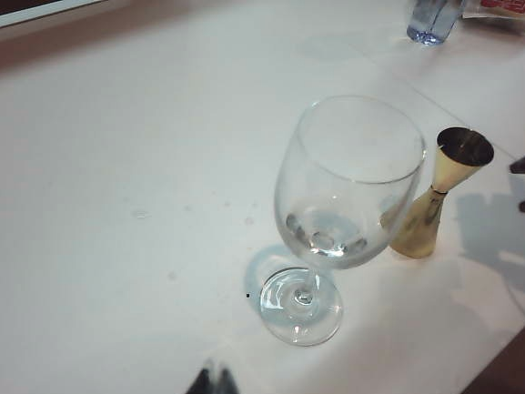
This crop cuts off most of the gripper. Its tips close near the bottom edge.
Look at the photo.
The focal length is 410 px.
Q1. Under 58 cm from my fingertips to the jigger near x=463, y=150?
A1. yep

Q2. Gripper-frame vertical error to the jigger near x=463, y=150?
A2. down 3.3 cm

